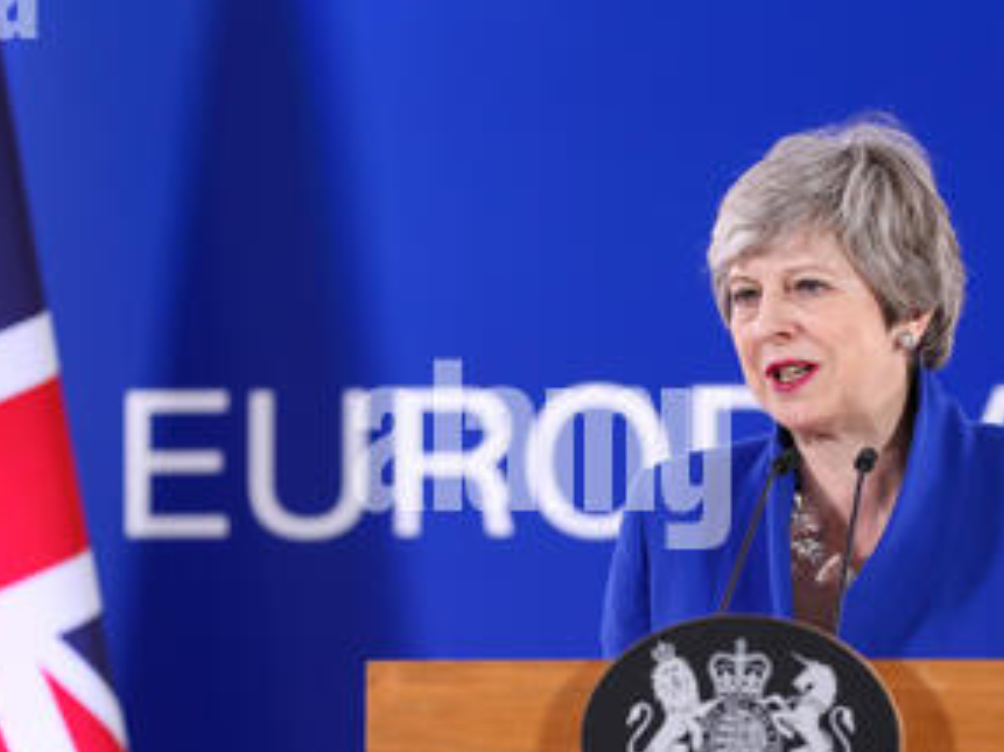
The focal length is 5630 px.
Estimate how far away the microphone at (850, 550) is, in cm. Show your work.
Opposite edges: (871, 447), (837, 624)
Actual size across the view ≈ 19.1 cm
Size in the image = √((871 - 837)² + (624 - 447)²) = 180 px
Distance from the camera = focal length × actual size / size in the image = 5630 × 19.1 / 180 = 597.4 cm
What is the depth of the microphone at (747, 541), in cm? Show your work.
Opposite edges: (788, 436), (725, 614)
Actual size across the view ≈ 20.8 cm
Size in the image = √((788 - 725)² + (614 - 436)²) = 189 px
Distance from the camera = focal length × actual size / size in the image = 5630 × 20.8 / 189 = 619.6 cm
